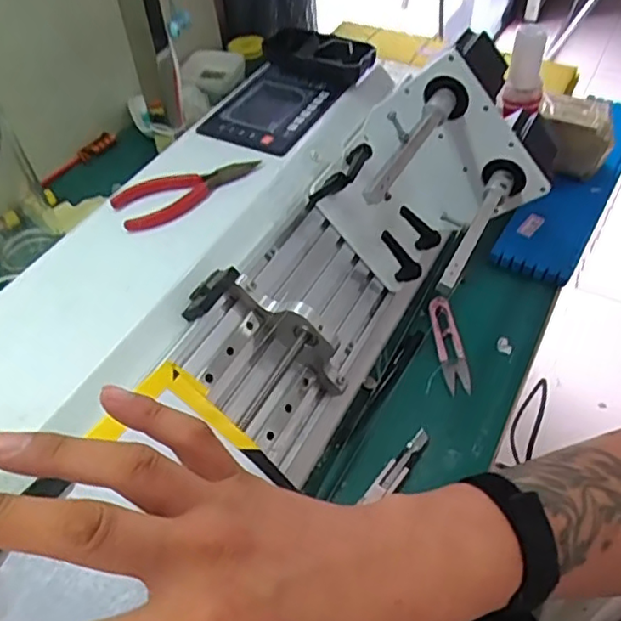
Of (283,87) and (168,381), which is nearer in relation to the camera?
(168,381)

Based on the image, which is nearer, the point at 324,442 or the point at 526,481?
the point at 526,481

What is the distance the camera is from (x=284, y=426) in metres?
0.427

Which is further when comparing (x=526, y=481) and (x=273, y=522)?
(x=526, y=481)

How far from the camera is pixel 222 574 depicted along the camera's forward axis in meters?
0.237

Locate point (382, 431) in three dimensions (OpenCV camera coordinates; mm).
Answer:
(59, 99, 488)

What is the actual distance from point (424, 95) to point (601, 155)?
301mm

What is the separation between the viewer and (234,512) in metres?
0.257

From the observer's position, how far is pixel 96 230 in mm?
471

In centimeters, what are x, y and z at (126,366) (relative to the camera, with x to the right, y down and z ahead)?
(-12.8, 3.9, 42.0)

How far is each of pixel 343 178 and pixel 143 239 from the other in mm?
162

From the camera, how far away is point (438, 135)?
0.494 metres

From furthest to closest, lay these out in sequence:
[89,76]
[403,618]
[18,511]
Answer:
[89,76]
[403,618]
[18,511]

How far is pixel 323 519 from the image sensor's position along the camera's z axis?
282mm

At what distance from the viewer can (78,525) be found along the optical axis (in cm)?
22.5

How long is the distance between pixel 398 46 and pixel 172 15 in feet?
1.314

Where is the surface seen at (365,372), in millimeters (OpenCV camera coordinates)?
(47, 53, 516)

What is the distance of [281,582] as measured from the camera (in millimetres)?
245

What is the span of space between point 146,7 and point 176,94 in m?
0.086

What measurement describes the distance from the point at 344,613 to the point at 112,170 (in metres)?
0.679

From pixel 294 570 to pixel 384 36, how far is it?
81.1cm

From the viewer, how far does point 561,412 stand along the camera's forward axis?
138.9 centimetres

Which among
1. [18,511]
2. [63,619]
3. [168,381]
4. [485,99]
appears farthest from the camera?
[485,99]
